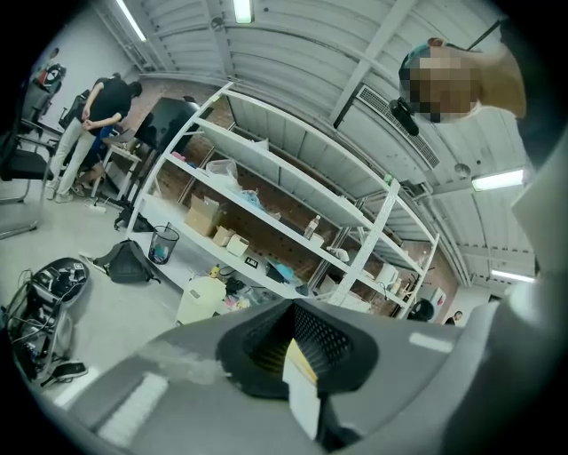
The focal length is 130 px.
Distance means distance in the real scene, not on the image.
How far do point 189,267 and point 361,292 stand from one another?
2.13m

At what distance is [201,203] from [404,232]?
223.7 cm

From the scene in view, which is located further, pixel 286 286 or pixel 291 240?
pixel 291 240

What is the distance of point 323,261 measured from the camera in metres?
1.50

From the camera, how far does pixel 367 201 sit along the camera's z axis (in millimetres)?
1488

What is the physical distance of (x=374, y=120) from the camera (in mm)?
1042

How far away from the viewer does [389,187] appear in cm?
99.1

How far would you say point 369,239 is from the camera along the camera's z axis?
984mm

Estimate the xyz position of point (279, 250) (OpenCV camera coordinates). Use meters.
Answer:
(-0.082, 0.234, 1.532)

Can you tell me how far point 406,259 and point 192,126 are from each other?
7.999 feet

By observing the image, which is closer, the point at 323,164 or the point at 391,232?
the point at 323,164

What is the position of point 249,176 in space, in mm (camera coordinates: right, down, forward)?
(-425, -627, 1473)

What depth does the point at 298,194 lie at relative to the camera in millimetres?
1387

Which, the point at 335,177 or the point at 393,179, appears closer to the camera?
the point at 393,179

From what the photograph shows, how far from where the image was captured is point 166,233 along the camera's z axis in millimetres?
931

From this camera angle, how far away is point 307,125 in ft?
3.00

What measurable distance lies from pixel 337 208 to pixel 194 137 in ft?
6.64

